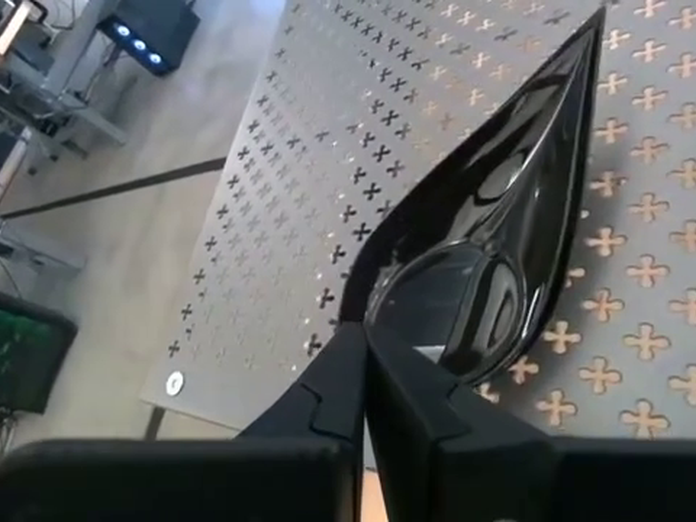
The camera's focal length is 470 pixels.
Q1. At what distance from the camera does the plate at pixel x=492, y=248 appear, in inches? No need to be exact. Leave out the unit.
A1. 5

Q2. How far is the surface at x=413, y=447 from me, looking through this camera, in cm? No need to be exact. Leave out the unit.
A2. 7

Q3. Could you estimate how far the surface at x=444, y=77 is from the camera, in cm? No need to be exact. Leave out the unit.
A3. 17

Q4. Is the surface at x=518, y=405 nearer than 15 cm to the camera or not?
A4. Yes

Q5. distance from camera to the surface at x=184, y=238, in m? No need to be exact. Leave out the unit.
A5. 2.02

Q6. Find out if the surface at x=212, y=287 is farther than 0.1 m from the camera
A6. Yes

